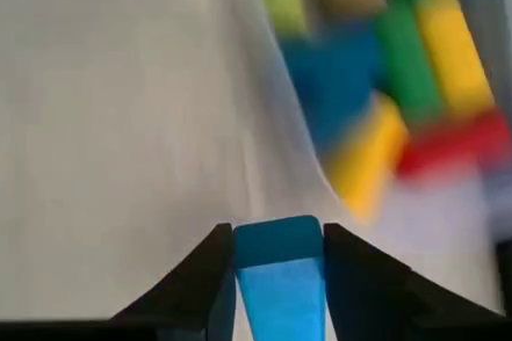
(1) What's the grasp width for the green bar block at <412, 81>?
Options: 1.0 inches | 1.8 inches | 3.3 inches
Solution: 1.0 inches
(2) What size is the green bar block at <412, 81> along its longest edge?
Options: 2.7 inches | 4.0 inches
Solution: 2.7 inches
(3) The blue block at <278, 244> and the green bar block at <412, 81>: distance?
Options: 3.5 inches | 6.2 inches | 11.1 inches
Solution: 6.2 inches
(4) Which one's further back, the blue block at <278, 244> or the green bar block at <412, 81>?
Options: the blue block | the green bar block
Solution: the green bar block
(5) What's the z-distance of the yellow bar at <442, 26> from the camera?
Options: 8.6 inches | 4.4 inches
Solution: 8.6 inches
